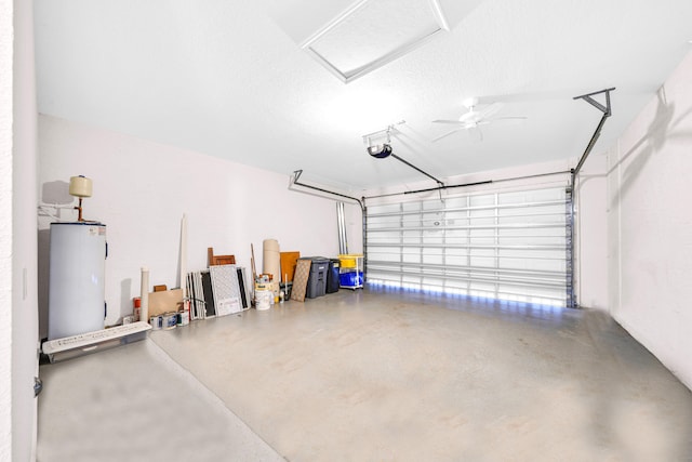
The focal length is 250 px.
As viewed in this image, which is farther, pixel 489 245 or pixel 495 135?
pixel 489 245

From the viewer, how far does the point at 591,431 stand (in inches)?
63.8

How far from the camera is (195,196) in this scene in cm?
421

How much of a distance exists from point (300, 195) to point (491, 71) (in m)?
4.54

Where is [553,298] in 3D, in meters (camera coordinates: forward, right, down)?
(4.69, 3.91, 1.27)

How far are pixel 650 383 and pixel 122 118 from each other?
6129 millimetres

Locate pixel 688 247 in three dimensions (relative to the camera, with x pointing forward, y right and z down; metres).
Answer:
(2.19, 3.02, 0.14)

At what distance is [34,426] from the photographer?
1466 millimetres

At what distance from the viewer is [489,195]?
17.7 ft

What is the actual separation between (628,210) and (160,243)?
21.9 feet

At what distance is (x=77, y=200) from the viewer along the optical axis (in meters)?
3.10

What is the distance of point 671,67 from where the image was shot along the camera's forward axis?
222cm

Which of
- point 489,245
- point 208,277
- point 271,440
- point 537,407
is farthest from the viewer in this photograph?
point 489,245

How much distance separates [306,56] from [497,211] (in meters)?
4.89

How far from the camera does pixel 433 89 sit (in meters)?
2.49

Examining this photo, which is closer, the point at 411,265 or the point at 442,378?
the point at 442,378

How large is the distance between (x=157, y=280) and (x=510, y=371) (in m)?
4.64

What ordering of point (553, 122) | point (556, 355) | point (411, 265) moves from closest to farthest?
point (556, 355), point (553, 122), point (411, 265)

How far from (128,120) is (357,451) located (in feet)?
13.9

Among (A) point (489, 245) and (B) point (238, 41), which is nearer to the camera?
(B) point (238, 41)

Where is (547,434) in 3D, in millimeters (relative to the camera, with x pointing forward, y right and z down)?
(1592, 1294, 1304)

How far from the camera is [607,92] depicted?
250 cm

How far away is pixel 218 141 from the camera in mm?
3816
